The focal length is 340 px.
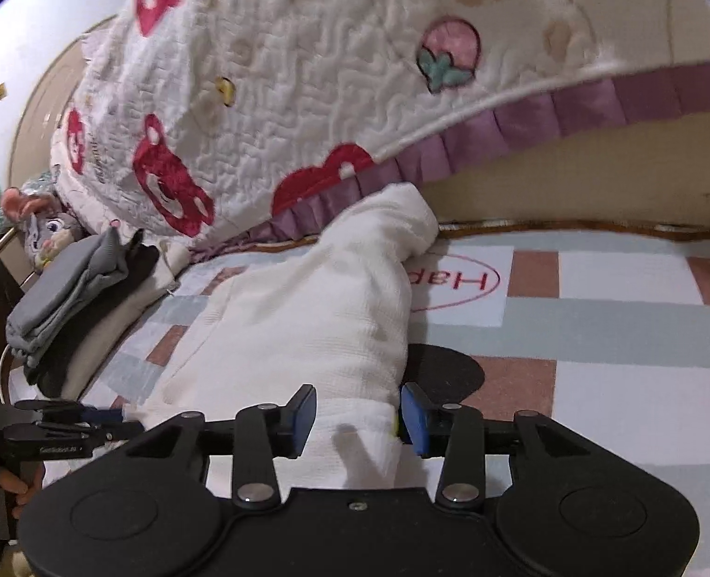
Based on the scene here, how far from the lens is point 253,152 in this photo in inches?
17.11

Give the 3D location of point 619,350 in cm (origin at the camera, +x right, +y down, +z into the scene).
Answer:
(18.0, 3.9, 18.3)

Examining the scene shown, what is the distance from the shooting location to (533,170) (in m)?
0.290

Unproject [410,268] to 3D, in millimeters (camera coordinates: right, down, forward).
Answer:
(56, -21, 349)

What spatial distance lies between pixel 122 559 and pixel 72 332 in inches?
22.88

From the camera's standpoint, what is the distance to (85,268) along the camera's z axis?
1.440 ft

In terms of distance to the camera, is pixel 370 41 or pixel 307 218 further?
pixel 307 218

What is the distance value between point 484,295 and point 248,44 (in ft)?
1.262

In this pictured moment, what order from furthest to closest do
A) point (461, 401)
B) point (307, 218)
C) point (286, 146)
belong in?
point (307, 218)
point (286, 146)
point (461, 401)

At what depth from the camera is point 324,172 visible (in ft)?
1.336

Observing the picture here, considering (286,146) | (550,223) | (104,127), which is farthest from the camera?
(104,127)

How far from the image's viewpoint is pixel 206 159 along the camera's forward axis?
47.9 cm

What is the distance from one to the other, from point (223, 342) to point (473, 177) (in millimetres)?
286

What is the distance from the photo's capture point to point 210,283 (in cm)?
51.2

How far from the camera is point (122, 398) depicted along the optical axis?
36.0 cm

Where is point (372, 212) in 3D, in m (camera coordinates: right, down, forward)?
(0.016, -0.070, 0.313)

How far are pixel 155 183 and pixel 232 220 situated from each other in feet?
0.697

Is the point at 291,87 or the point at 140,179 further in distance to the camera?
the point at 140,179

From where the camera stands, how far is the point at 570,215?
0.301 m

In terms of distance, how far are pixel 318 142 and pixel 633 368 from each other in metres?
0.383

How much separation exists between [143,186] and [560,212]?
725 millimetres

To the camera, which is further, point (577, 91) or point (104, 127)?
point (104, 127)

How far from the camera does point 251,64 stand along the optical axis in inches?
13.53
